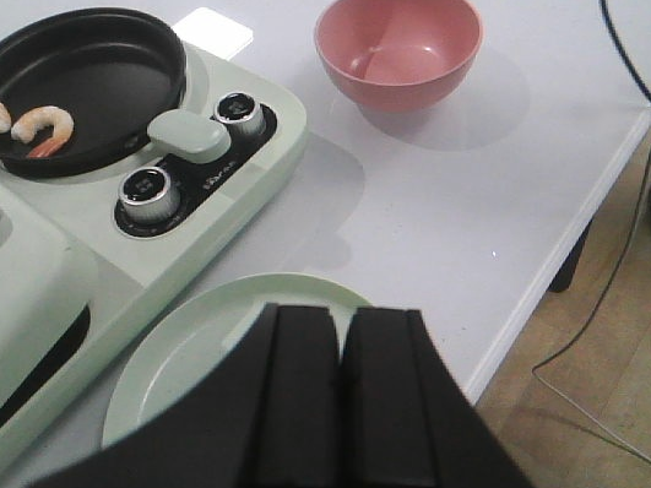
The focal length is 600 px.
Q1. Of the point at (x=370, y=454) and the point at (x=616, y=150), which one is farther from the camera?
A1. The point at (x=616, y=150)

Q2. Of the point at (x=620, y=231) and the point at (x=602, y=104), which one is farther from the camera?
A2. The point at (x=620, y=231)

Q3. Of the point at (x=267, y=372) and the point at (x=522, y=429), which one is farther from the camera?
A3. The point at (x=522, y=429)

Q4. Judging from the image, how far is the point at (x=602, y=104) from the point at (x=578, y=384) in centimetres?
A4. About 81.8 centimetres

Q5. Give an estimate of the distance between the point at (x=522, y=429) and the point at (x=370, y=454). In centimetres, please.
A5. About 115.9 centimetres

